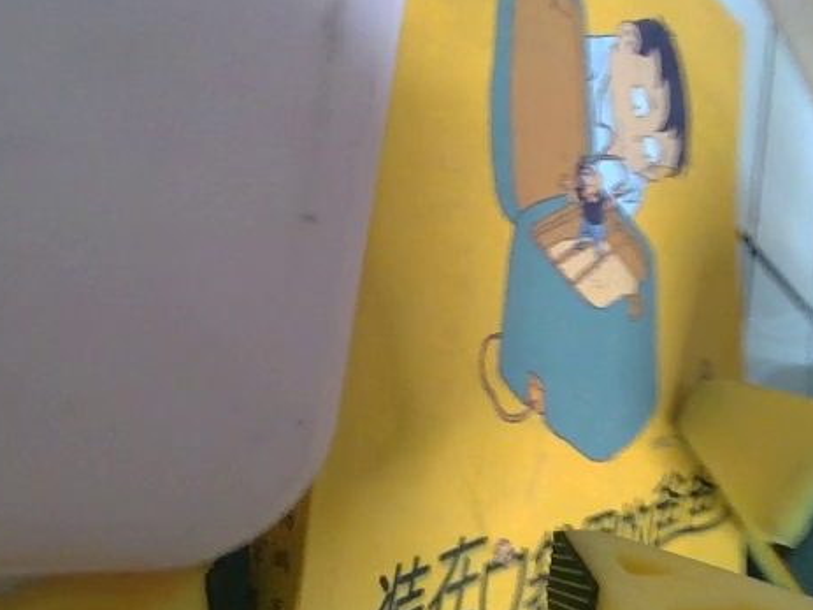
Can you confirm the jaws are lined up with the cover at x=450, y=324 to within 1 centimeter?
no
